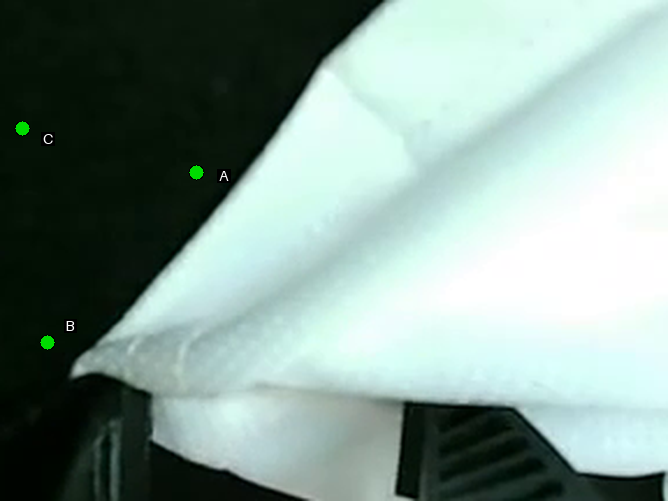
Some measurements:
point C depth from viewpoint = 10.5 cm.
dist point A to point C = 2.0 cm.
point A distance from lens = 11.5 cm.
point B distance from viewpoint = 12.1 cm.
